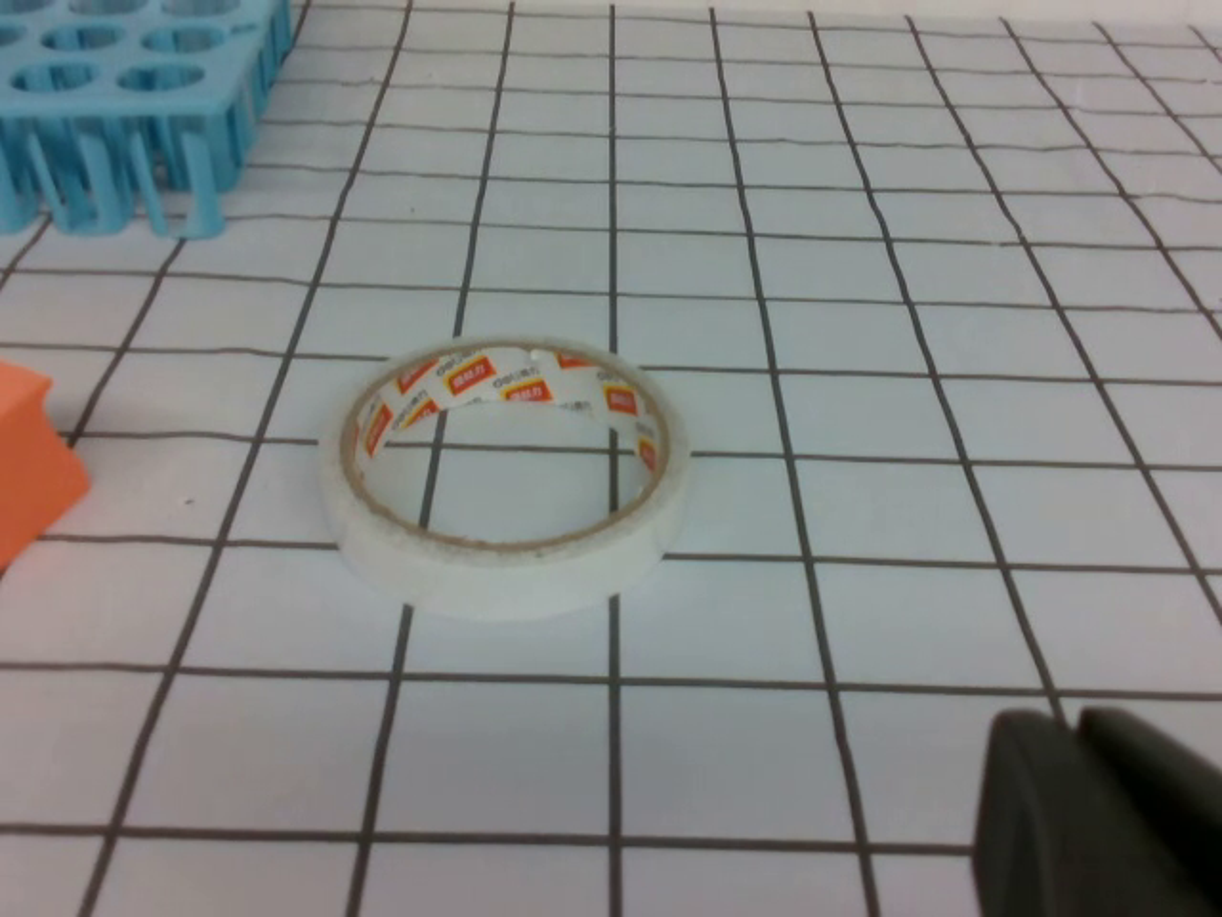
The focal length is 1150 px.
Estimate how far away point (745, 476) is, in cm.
33.4
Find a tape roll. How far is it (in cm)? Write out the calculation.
Position in the image: (447, 574)
Endpoints: (321, 479), (686, 479)
Span in pixels = 686 - 321 = 365 px
Physical span ≈ 9.5 cm
Distance from the camera = focal length * physical span / span in pixels = 1150 * 9.5 / 365 = 29.9 cm
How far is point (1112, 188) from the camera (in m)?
0.480
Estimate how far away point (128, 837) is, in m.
0.240
